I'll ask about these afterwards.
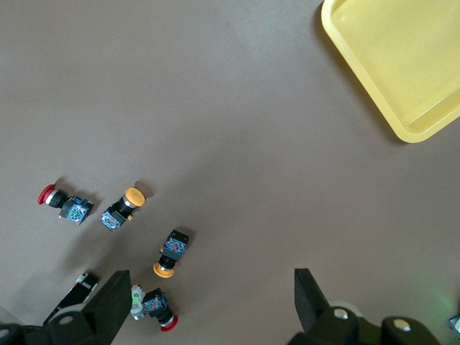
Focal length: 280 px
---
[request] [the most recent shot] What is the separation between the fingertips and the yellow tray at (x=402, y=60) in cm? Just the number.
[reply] 44.2
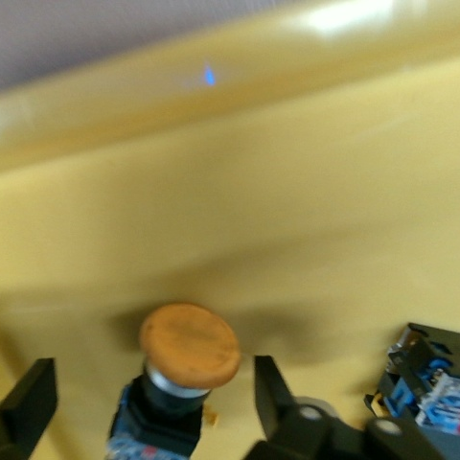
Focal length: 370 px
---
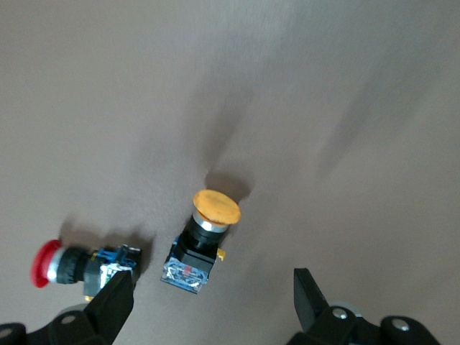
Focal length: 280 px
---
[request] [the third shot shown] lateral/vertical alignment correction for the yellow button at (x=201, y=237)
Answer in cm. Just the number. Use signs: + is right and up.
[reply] -1.1, 0.7
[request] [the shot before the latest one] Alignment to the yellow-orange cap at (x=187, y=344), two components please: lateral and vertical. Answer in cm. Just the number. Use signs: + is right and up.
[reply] 1.4, 2.1
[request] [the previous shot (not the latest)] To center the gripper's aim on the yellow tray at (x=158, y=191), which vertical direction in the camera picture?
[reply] up
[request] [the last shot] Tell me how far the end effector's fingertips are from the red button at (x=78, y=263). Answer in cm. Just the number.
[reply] 12.9
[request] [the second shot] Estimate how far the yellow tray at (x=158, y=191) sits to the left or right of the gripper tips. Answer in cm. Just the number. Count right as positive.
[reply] 0.3
